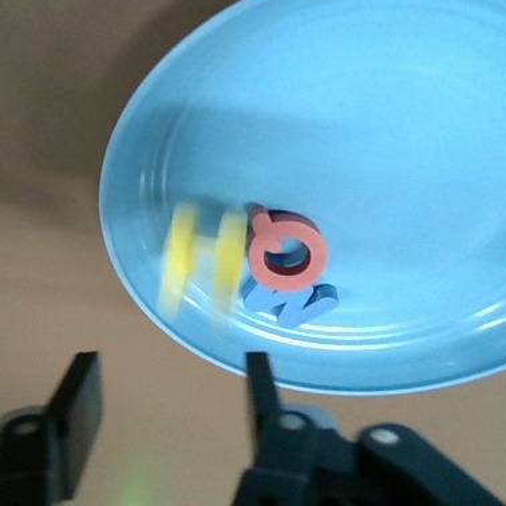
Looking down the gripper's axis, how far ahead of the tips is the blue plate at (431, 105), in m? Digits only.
0.018

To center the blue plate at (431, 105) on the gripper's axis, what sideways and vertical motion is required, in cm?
8.6 to the right, 8.6 up

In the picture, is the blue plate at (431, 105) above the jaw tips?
yes

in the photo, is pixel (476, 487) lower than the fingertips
yes

